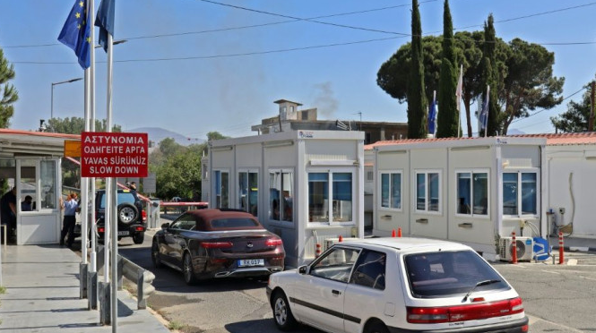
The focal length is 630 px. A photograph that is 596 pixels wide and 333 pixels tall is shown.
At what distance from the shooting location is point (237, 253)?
11852 millimetres

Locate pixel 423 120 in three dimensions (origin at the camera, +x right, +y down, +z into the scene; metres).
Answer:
(8.03, -2.95, 40.81)

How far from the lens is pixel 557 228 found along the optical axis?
866 inches

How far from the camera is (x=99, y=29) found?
36.3 feet

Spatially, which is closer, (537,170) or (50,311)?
(50,311)

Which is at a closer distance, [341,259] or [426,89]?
[341,259]

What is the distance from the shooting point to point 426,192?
63.4 ft

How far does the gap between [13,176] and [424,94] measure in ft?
95.9

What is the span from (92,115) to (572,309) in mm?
8668

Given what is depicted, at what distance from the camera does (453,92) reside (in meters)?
38.6

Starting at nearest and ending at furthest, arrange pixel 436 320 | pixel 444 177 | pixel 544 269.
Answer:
pixel 436 320 < pixel 544 269 < pixel 444 177

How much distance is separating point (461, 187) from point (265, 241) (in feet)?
25.4

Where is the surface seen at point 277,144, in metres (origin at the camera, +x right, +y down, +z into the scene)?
(-0.50, -0.53, 15.43)

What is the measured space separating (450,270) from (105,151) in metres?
4.47

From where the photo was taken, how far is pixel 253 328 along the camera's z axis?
30.1ft

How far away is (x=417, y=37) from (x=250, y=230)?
31.1 metres

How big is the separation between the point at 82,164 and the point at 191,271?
15.9ft

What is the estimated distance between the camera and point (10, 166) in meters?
18.9

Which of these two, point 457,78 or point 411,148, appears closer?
point 411,148

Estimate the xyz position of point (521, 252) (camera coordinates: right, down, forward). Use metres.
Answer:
(5.65, 2.19, 16.14)

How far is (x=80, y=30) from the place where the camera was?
11.3m

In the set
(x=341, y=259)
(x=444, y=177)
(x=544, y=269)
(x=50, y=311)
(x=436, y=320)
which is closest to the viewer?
(x=436, y=320)

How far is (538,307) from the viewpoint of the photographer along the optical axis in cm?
1067
